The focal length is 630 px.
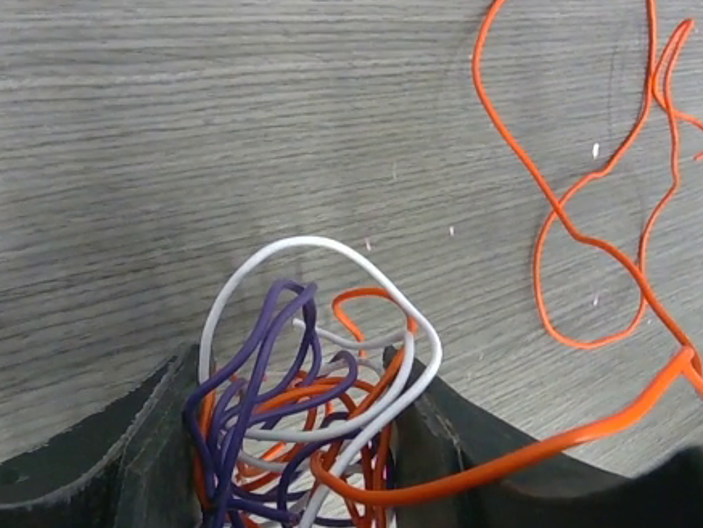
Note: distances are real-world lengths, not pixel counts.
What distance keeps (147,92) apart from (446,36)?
3.68 inches

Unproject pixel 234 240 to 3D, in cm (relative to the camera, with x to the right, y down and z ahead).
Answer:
(-2.9, -0.6, 15.6)

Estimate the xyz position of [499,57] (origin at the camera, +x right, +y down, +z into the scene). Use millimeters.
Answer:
(46, -65, 203)

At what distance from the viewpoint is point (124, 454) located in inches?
3.12

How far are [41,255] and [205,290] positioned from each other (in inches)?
1.55

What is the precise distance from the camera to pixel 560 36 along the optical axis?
22.1 centimetres

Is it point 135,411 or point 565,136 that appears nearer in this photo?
point 135,411

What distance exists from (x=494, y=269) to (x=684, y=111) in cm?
13.0

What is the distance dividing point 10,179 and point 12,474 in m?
0.073

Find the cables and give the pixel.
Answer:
[306, 456]

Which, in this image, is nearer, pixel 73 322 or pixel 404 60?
pixel 73 322

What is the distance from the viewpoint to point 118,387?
5.65 inches

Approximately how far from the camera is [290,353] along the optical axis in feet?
0.567

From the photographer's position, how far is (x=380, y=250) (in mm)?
187

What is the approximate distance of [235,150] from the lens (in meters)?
0.152

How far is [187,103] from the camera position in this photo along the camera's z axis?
0.143 meters

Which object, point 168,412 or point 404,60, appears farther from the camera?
point 404,60

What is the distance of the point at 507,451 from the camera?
0.276 feet
